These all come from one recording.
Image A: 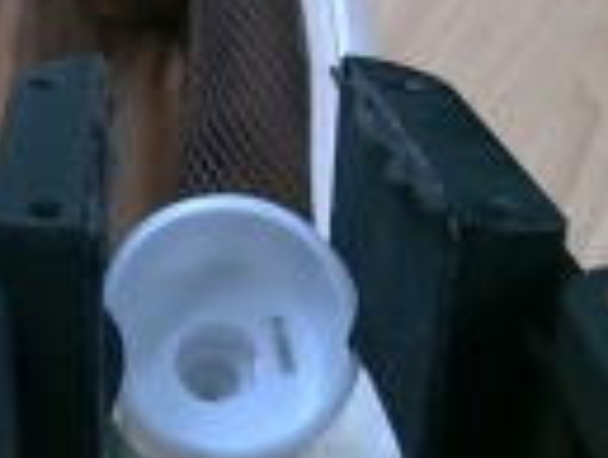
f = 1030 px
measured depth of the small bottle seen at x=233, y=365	4 in.
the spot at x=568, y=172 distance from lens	15 in.
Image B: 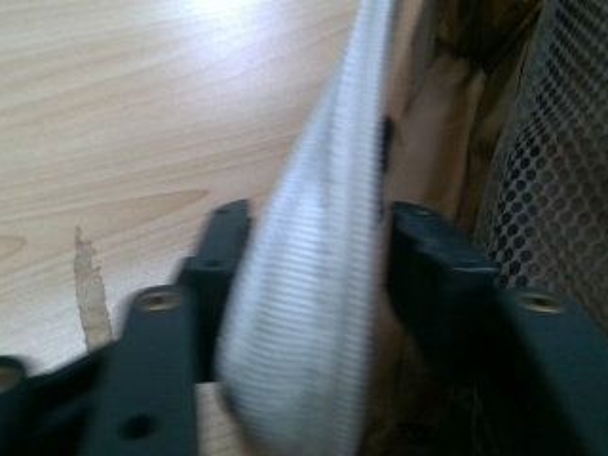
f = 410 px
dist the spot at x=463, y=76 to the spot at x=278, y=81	4 in.
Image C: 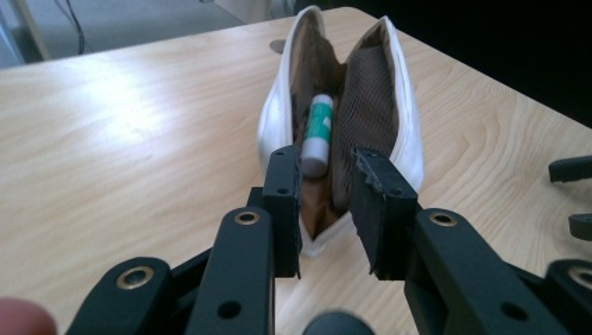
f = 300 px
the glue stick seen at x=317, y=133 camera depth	11 in.
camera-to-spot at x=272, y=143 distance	6 in.
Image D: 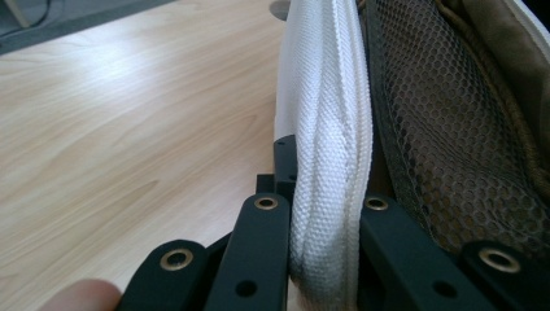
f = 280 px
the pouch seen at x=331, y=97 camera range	3 in.
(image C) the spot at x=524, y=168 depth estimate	13 in.
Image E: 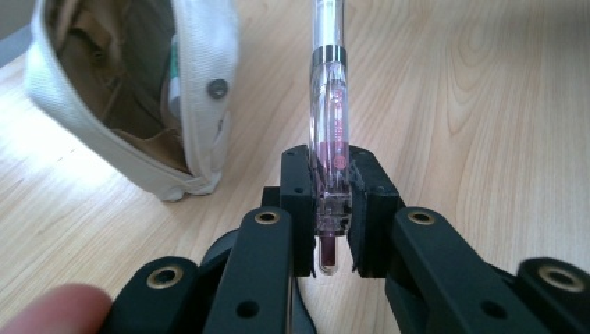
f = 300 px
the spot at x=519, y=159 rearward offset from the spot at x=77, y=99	2 in.
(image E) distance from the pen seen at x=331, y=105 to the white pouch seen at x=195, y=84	3 in.
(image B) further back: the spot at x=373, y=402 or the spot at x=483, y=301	The spot at x=373, y=402.
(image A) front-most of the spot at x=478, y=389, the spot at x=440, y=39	The spot at x=478, y=389.
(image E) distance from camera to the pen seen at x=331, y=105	4 in.
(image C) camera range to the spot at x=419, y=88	16 in.
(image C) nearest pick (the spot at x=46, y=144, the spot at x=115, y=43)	The spot at x=46, y=144.
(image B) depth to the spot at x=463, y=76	8 in.
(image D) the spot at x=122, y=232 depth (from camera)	7 in.
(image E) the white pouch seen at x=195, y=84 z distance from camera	5 in.
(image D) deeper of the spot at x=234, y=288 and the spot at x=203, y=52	The spot at x=203, y=52.
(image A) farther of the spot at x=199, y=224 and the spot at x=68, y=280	The spot at x=199, y=224.
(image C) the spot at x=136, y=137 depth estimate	11 in.
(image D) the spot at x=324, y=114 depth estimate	3 in.
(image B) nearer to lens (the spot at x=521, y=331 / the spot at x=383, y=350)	The spot at x=521, y=331.
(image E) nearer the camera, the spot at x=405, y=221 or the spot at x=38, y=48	The spot at x=405, y=221.
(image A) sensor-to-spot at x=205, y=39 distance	11 in.
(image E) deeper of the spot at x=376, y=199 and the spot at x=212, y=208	The spot at x=212, y=208.
